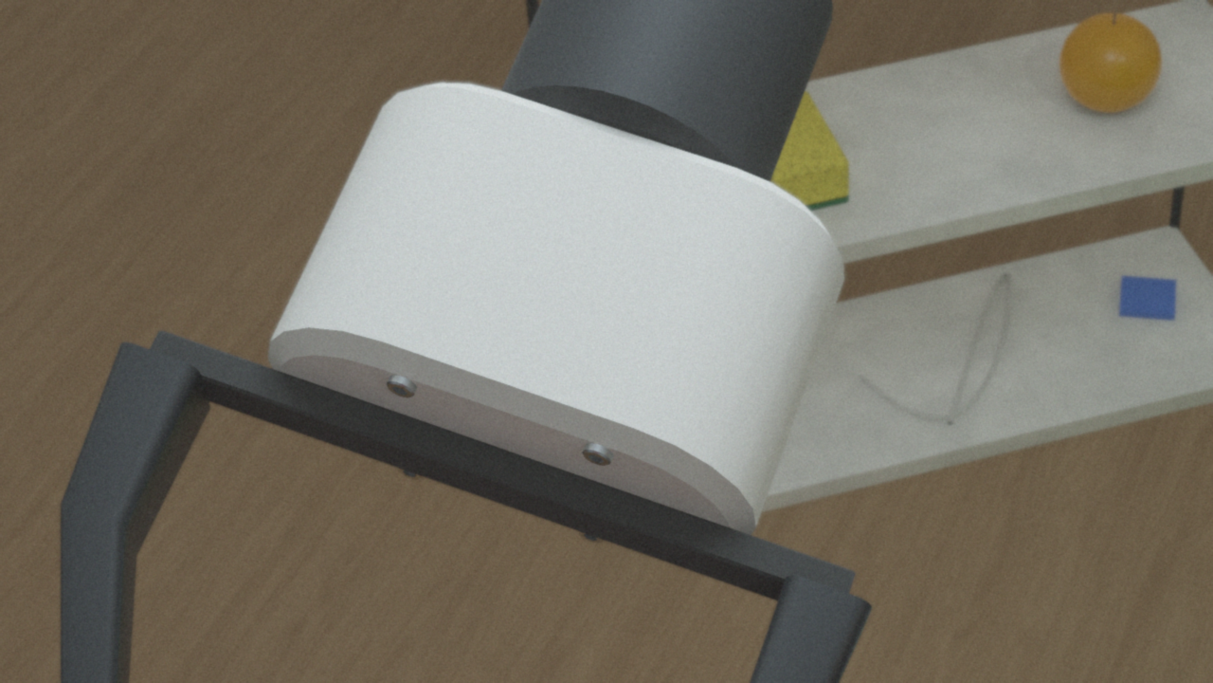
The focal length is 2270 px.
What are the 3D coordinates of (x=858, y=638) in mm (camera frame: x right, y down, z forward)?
(40, 48, 364)

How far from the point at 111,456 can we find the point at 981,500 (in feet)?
5.00

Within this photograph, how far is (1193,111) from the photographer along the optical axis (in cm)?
177.6

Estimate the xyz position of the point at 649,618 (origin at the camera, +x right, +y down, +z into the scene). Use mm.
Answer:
(34, 216, 1774)

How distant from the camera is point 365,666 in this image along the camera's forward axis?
175.8cm

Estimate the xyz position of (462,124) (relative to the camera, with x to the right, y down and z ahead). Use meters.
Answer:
(-0.024, -0.037, 0.385)

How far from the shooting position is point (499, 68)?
7.686ft

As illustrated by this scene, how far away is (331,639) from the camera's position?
1781mm

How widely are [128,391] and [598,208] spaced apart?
8.4cm

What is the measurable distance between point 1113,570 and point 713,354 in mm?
1468

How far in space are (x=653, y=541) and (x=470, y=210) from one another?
63 mm

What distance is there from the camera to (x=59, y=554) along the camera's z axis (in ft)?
6.14

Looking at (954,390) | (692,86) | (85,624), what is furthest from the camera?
(954,390)

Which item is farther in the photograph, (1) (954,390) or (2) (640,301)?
(1) (954,390)

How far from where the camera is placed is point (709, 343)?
14.53 inches

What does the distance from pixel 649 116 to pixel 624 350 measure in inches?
1.73

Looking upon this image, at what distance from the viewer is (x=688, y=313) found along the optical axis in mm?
371

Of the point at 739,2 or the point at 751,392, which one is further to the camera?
the point at 739,2

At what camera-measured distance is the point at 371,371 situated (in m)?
0.37

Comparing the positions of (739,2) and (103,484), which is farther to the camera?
(739,2)

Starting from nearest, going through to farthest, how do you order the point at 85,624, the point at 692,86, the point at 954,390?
the point at 85,624 → the point at 692,86 → the point at 954,390

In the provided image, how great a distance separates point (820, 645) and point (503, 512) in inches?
59.73

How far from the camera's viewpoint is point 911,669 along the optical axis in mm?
1717
